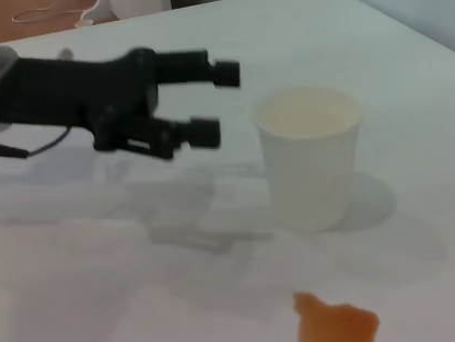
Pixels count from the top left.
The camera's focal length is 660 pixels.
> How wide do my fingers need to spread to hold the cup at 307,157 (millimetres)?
61 millimetres
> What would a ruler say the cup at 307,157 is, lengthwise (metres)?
0.100 metres
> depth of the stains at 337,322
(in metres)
0.380 metres
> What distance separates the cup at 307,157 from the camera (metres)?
0.413 metres
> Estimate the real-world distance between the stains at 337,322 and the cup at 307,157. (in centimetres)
9.7 centimetres
